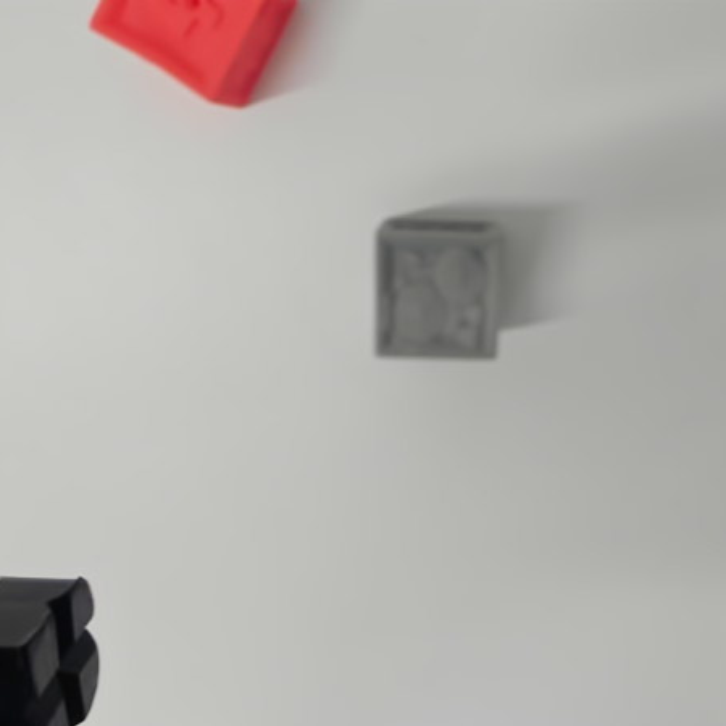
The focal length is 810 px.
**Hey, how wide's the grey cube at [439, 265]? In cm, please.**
about 5.1 cm

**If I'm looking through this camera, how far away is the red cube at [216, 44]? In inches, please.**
about 12.6 in

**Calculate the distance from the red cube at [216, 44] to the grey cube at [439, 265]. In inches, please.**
about 4.8 in

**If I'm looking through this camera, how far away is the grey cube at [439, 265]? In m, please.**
about 0.344 m

